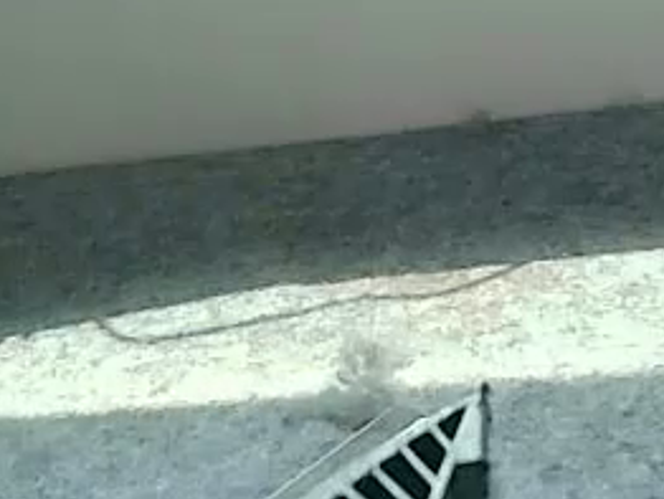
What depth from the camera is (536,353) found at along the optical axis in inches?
14.05

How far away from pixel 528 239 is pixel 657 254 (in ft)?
0.16

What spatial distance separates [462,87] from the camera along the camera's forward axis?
18.83 inches

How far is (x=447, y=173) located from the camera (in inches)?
17.93

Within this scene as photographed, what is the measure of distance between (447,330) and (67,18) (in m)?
0.22

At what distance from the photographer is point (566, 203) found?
1.382ft

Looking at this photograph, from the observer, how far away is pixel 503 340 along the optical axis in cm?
36.5

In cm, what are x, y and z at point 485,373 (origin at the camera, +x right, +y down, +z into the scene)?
(4.7, 3.9, 35.5)

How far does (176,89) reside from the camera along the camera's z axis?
498 millimetres

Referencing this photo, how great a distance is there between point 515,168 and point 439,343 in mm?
106

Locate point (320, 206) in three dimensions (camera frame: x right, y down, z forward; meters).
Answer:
(-0.004, -0.017, 0.455)

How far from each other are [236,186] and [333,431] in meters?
0.16

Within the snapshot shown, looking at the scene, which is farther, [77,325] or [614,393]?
[77,325]

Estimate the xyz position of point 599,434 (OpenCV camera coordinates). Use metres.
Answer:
(0.076, 0.054, 0.322)

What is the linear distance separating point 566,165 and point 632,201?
0.04m

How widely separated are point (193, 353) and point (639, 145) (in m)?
0.19

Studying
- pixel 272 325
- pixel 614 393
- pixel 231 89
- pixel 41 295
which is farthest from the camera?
pixel 231 89

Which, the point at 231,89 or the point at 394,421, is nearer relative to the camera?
the point at 394,421

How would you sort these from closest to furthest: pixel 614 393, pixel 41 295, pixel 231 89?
pixel 614 393 → pixel 41 295 → pixel 231 89

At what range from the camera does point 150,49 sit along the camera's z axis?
489 millimetres

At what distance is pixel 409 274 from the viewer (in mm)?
406

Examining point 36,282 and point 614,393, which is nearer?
point 614,393

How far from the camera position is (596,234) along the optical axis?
401 mm
